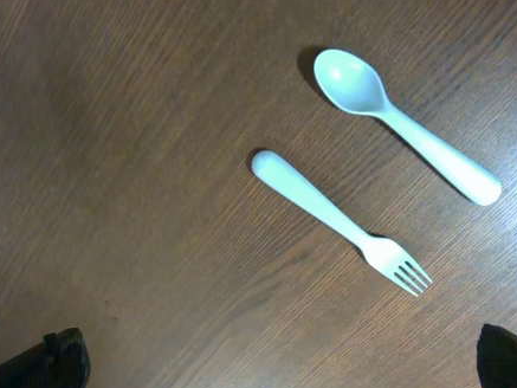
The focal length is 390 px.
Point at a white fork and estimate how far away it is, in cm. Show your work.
Location: (385, 253)
Edges: (253, 157), (426, 285)
Size in the image = √((426 − 253)² + (285 − 157)²) = 215 px
Physical size ≈ 16.8 cm
Distance = focal length × physical size ÷ size in the image = 390 × 16.8 ÷ 215 = 30.5 cm
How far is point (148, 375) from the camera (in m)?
0.35
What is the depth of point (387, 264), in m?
0.29
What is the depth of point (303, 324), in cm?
32.3
